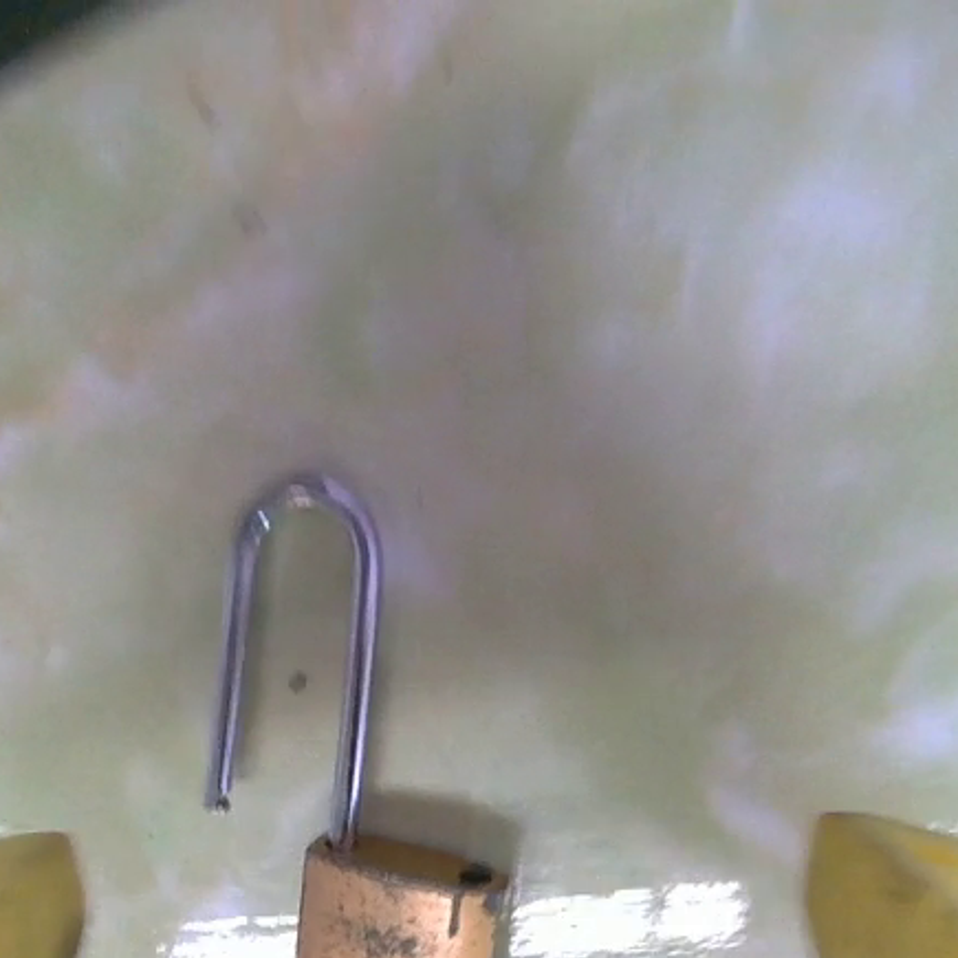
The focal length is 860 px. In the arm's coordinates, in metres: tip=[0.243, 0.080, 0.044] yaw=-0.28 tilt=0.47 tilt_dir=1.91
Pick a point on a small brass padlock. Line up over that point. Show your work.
Small brass padlock: pixel (399, 919)
Where the gripper would land: (510, 760)
Gap right in the image ~ -0.013 m
Gap up in the image ~ -0.019 m
Image right, in the arm's axes = (cos(yaw), sin(yaw)) = (cos(-0.28), sin(-0.28)) = (0.961, -0.276)
Image up, in the arm's axes = (-sin(yaw), cos(yaw)) = (0.276, 0.961)
Move = gap right * image right + gap up * image up = -0.013 * (0.961, -0.276) + (-0.019) * (0.276, 0.961) = (-0.018, -0.015) m
New position = tip + move = (0.243, 0.080) + (-0.018, -0.015) = (0.225, 0.065) m
Length of the move = sqrt((-0.018)**2 + (-0.015)**2) = 0.023 m
Already lined up (within 0.02 m)? 0.023 >= 0.02, so no
